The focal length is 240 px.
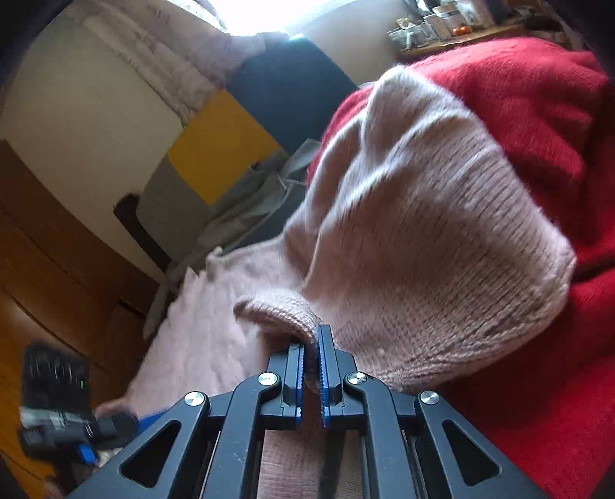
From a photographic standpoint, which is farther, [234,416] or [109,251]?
[109,251]

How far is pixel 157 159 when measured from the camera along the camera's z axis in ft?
3.044

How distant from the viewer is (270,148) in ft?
2.692

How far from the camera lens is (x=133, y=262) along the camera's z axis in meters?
1.273

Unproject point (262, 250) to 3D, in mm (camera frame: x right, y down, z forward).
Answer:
(-66, -25, 371)

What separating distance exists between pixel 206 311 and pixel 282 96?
82.4 centimetres

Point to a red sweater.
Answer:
(518, 114)

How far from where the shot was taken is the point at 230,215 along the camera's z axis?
0.868 meters

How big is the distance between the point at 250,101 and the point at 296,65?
0.796ft

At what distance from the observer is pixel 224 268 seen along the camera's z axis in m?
0.417

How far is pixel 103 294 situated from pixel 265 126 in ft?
4.134

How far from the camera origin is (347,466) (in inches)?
4.43

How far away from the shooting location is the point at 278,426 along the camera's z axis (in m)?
0.064

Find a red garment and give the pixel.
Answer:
[538, 134]

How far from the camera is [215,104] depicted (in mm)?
744

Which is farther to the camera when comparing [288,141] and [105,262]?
[105,262]

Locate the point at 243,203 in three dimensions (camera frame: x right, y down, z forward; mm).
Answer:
(-232, -237, 863)

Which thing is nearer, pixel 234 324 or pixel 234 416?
pixel 234 416

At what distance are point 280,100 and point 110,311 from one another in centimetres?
137.1
